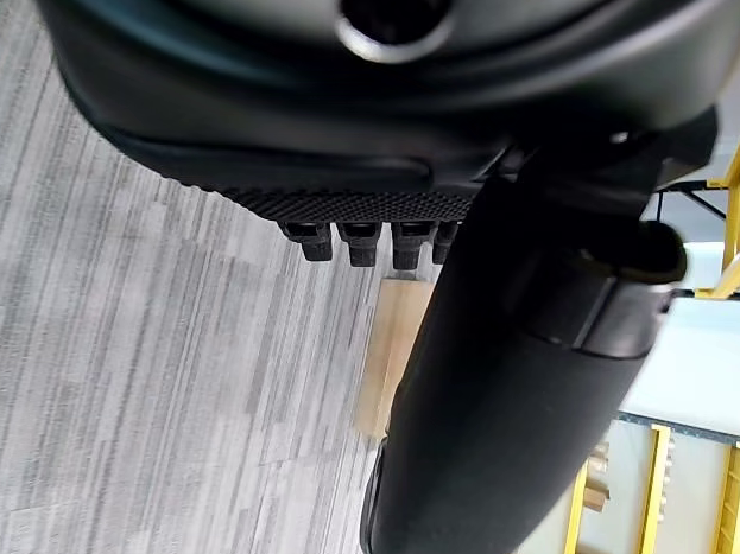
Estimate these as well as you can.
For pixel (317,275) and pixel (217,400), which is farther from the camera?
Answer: Pixel (317,275) sits farther back.
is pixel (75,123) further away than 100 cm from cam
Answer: no
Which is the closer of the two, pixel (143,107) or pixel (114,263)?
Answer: That would be pixel (143,107).
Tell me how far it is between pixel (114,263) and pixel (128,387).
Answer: 21.1 cm or so.
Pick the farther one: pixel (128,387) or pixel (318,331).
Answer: It would be pixel (318,331).
